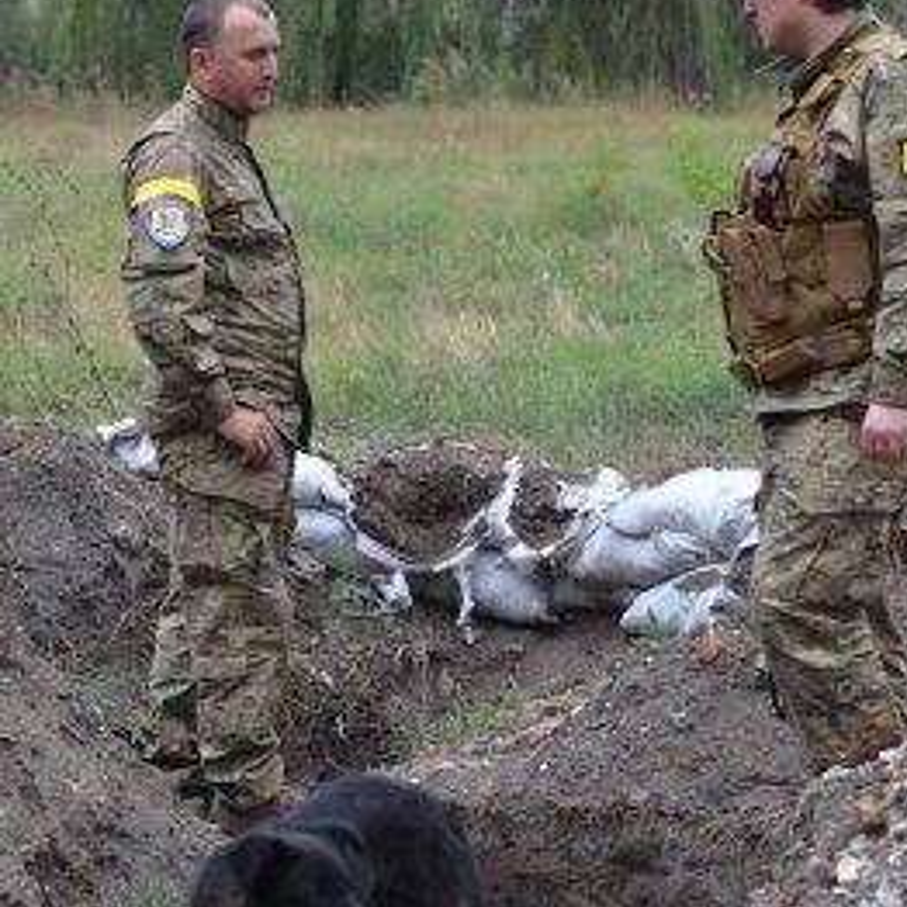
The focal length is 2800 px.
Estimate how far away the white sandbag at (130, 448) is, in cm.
920.3
